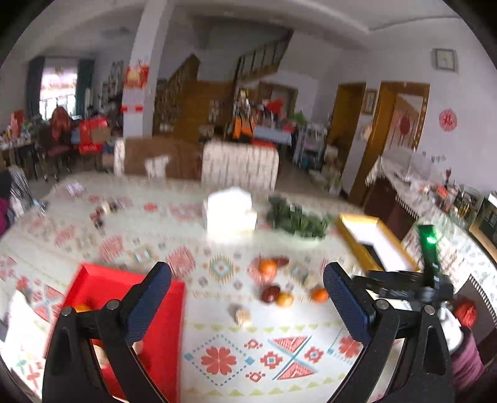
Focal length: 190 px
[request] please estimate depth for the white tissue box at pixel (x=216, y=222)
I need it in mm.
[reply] About 491mm.
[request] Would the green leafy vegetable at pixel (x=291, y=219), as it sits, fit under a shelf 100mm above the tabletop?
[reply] Yes.
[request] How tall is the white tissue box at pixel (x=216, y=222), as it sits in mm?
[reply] About 53mm.
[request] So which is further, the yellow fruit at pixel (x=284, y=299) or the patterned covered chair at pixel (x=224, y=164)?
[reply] The patterned covered chair.
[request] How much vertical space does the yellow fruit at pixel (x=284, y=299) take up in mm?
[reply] About 28mm.
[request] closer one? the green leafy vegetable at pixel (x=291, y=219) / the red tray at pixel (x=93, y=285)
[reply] The red tray.
